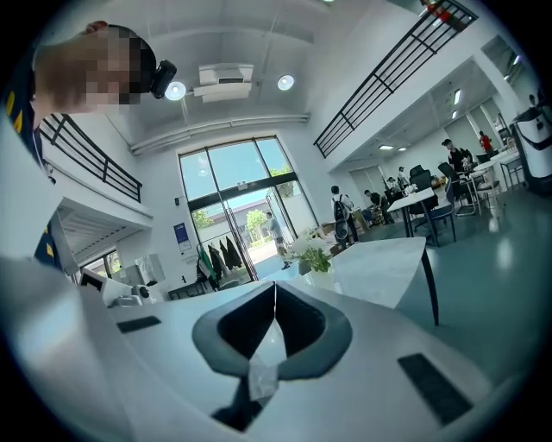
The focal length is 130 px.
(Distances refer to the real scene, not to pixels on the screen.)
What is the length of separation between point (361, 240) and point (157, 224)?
18.090 feet

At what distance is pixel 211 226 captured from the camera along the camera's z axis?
10.951ft

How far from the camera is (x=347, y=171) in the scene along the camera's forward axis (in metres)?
4.988

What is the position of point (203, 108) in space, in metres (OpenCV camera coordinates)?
(-2.508, -3.776, 3.339)

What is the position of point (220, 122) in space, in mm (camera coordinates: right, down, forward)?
(-1737, -2951, 3298)

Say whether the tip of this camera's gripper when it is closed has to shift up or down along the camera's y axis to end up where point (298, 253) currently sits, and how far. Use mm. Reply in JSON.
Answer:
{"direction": "down", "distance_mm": 88}

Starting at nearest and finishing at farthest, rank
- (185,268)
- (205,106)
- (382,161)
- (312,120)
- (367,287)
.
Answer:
(367,287) → (185,268) → (205,106) → (312,120) → (382,161)

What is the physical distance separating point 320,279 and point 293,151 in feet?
15.482

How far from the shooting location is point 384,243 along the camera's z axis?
80.2 cm

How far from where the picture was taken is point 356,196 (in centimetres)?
482.3

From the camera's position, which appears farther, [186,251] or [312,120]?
[312,120]

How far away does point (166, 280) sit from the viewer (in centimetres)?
244.7

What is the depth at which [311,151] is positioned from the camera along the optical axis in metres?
4.611

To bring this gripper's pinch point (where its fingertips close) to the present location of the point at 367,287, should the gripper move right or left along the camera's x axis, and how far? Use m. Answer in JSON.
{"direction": "right", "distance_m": 0.421}

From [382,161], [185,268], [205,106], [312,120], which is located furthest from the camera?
[382,161]

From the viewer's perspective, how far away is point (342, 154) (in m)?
3.742

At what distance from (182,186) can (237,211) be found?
1.771 metres

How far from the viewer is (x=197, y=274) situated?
2621 mm

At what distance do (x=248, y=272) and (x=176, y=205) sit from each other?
105.09 inches

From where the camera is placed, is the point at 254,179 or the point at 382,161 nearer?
the point at 254,179

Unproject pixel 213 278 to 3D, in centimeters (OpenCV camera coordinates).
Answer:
(-142.8, 138.1, 261.2)

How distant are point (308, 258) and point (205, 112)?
5535 millimetres

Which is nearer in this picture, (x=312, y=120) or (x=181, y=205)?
(x=181, y=205)

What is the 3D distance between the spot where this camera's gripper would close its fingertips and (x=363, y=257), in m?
0.926

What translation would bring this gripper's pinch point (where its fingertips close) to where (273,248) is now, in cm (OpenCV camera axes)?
(-7.4, 87.5, 374.4)

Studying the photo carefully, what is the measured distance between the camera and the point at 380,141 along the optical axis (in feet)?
10.592

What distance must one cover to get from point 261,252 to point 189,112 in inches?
207.21
